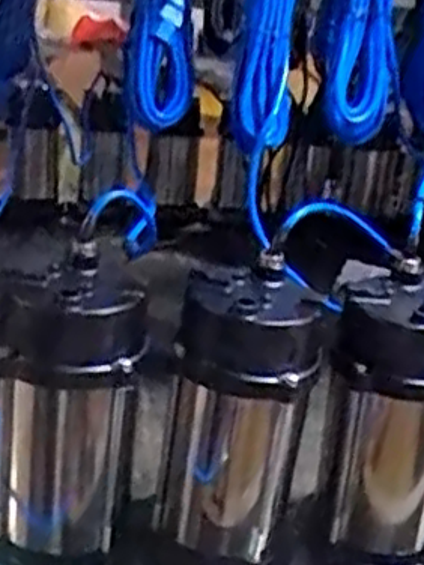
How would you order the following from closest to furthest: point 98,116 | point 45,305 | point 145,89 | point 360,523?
point 45,305 → point 360,523 → point 145,89 → point 98,116

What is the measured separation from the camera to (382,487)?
0.85 meters

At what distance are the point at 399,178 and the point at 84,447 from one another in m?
0.97

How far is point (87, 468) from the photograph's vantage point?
30.64 inches

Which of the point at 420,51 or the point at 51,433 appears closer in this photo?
the point at 51,433

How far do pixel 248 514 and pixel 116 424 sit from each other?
0.15m

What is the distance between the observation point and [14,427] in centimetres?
75.6

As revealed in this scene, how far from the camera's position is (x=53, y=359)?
0.70 metres

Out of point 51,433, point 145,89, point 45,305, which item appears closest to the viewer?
point 45,305

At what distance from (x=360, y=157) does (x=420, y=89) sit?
22.13 inches

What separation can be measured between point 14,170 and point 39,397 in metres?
0.88

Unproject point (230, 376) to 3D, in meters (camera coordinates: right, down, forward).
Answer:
(0.015, 0.074, 0.721)

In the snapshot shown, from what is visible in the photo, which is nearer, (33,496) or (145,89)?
(33,496)

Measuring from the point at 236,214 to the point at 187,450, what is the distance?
0.91m

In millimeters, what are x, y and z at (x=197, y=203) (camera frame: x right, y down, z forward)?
(-26, -145, 1695)

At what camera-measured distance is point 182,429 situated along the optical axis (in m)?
0.76

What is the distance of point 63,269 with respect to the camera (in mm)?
756

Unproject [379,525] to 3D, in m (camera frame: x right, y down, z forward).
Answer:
(0.160, 0.231, 0.862)

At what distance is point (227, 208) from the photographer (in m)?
1.67

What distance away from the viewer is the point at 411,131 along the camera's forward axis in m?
1.19

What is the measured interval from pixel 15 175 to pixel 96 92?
197 millimetres

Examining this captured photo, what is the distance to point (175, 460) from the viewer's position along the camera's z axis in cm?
78.7
